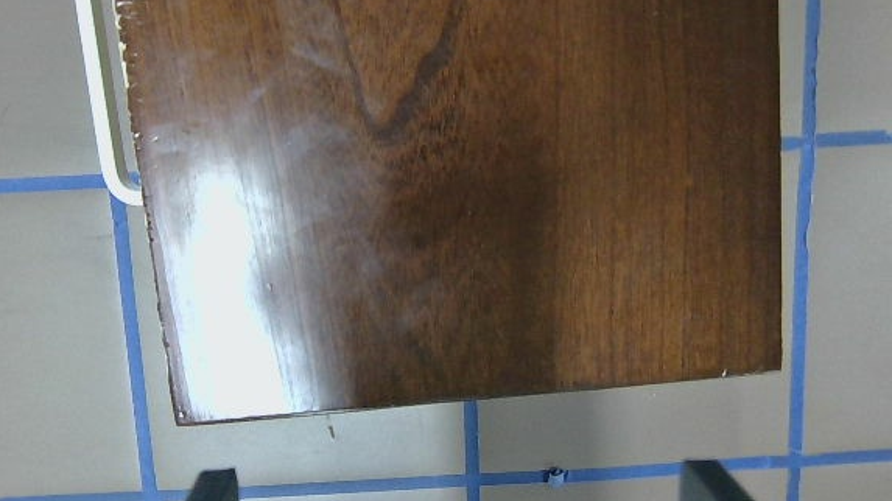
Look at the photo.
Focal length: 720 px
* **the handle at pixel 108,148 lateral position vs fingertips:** left by 15.2 cm
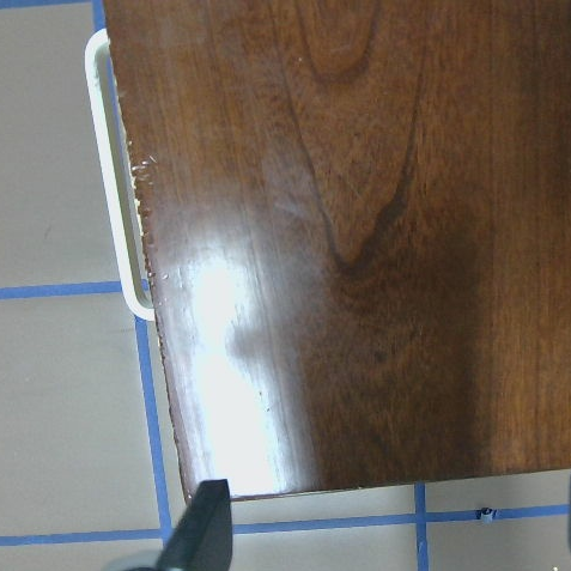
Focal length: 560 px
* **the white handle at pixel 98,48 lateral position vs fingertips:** left by 15.5 cm
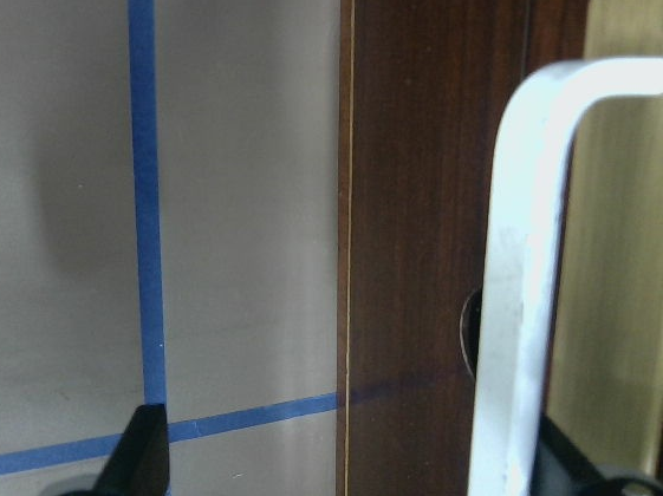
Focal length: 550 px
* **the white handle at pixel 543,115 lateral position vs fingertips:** right by 3.7 cm
